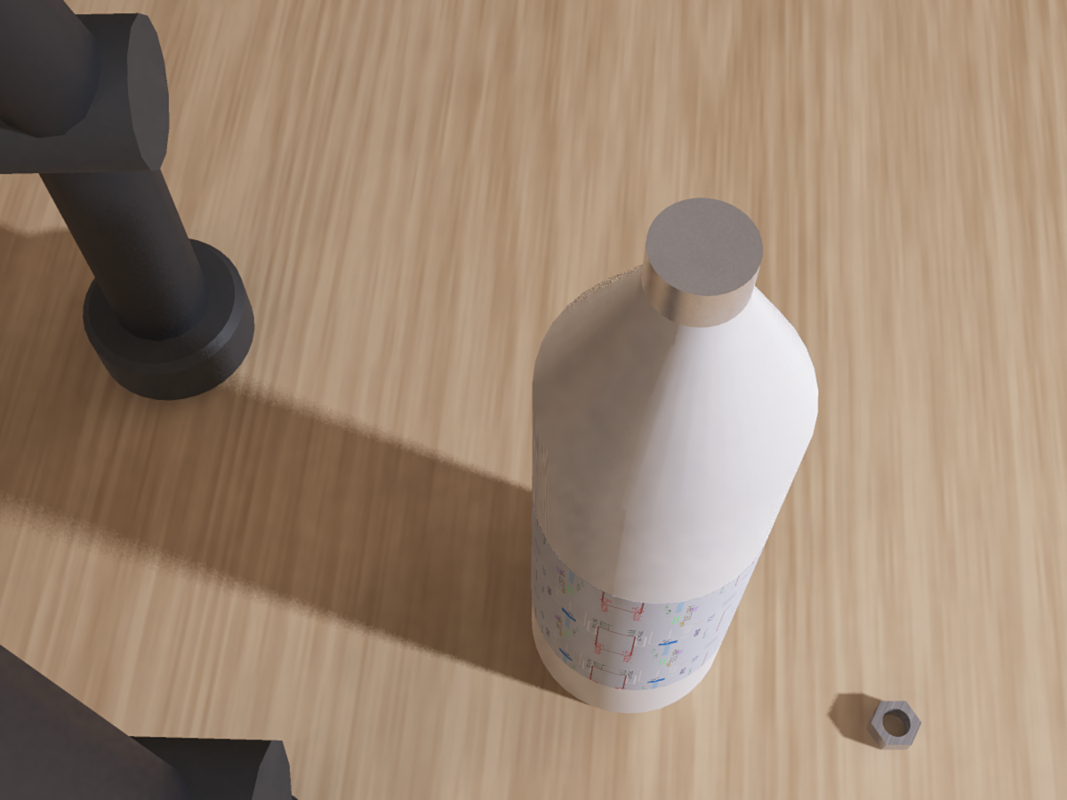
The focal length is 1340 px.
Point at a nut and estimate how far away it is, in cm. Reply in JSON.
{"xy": [901, 713], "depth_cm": 59.4}
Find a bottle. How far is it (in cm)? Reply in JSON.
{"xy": [661, 459], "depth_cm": 38.0}
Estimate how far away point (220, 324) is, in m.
0.65
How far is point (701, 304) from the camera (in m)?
0.34
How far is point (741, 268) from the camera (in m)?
0.34
